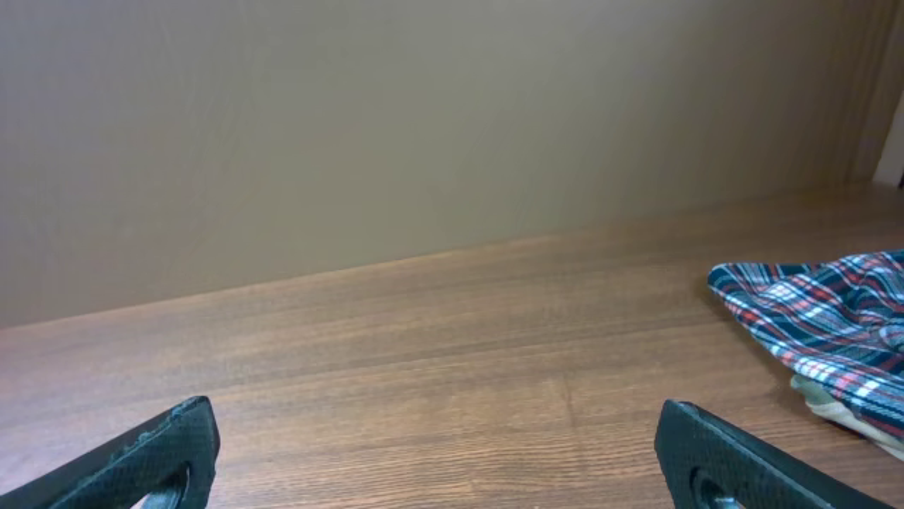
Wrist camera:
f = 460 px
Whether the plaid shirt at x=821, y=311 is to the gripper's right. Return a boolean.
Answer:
True
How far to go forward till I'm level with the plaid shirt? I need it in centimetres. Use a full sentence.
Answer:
Along the gripper's pointing direction, the plaid shirt lies ahead of the fingertips by 24.8 cm.
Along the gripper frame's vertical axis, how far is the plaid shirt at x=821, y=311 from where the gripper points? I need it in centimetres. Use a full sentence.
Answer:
The gripper's vertical error to the plaid shirt at x=821, y=311, expressed in its own frame, is 12.6 cm down.
